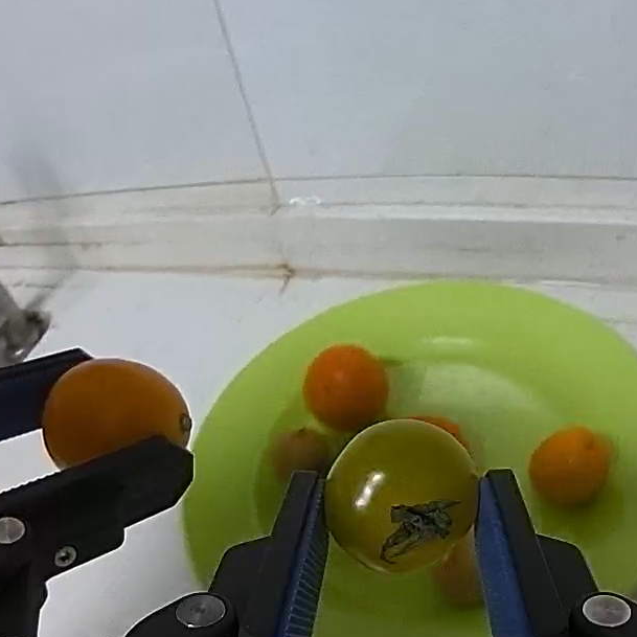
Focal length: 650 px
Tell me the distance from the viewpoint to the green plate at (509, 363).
~31.2 centimetres

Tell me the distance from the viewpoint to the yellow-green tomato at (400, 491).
~11.0 centimetres

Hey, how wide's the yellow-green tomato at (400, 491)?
~2.9 centimetres

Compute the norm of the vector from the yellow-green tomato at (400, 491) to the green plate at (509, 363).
~20.9 centimetres

